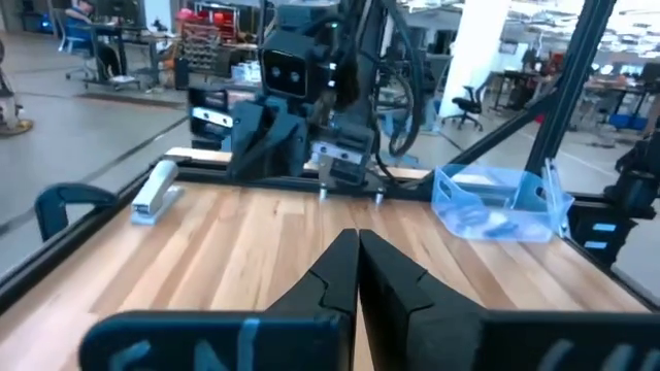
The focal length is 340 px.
<question>What is the range offset of the spot at pixel [601, 21] behind the spot at pixel [324, 95]? (in centimeters) Roughly is fine.</question>
<answer>21 cm</answer>
<question>What's the distance from my viewpoint to the spot at pixel [545, 19]? (in centimeters) Roughly is fine.</question>
<answer>429 cm</answer>
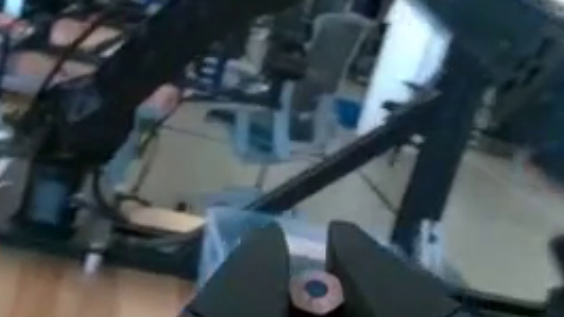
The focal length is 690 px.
<question>What is the range offset of the spot at pixel [518, 305] behind the spot at pixel [301, 192]? (in centimeters) Roughly is fine.</question>
<answer>12 cm</answer>
<question>What's the distance from my viewpoint to the spot at pixel [492, 301]? (in centimeters) Roughly is fine.</question>
<answer>80 cm</answer>
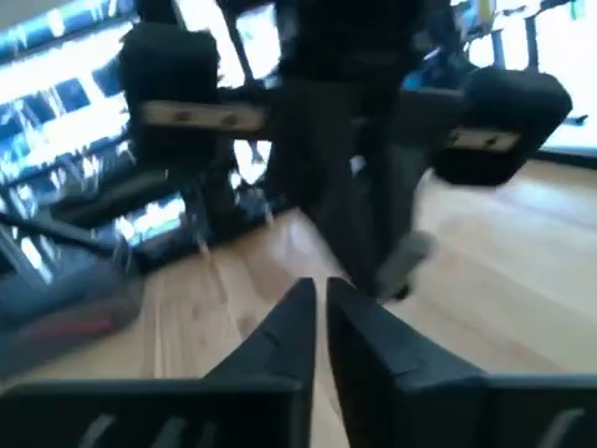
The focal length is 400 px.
<question>What is the range offset of the spot at pixel [21, 117] behind the spot at pixel [566, 284]? (in centimeters) Roughly is fine.</question>
<answer>281 cm</answer>
<question>What's the distance from my viewpoint to the spot at pixel [204, 80]? (in centimeters) Roughly is fine.</question>
<answer>18 cm</answer>
